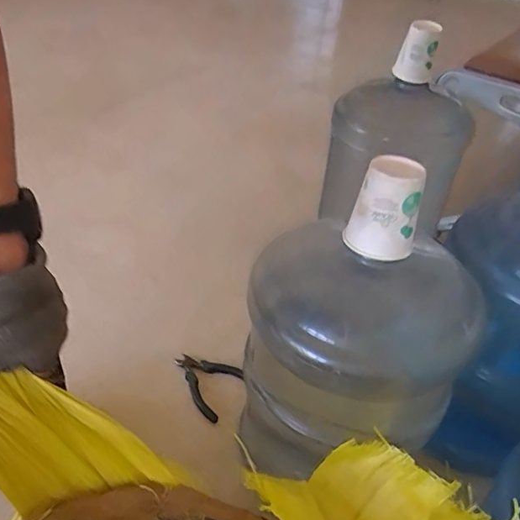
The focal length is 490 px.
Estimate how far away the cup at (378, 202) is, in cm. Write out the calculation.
Edge pixels: (394, 155), (373, 260)
Actual span ~ 10.5 cm
Span in pixels = sqrt((394 - 373)**2 + (260 - 155)**2) = 107 px
Distance = focal length * actual span / span in pixels = 490 * 10.5 / 107 = 48.1 cm
